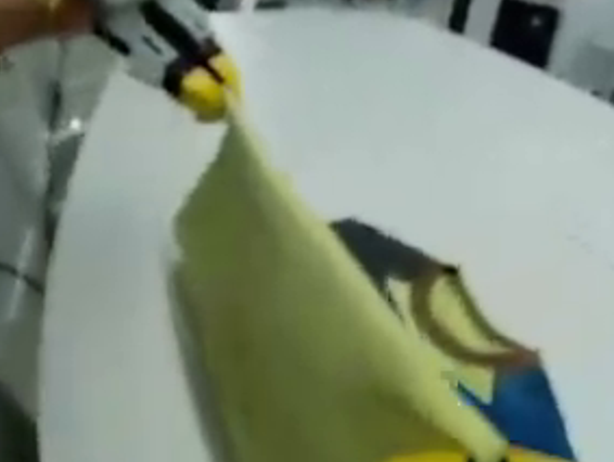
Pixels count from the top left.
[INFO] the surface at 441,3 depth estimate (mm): 5017
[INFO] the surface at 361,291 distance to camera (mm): 158
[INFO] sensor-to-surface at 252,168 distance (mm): 270
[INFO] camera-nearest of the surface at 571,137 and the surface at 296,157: surface at 296,157
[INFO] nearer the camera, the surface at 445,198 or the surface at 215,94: surface at 215,94
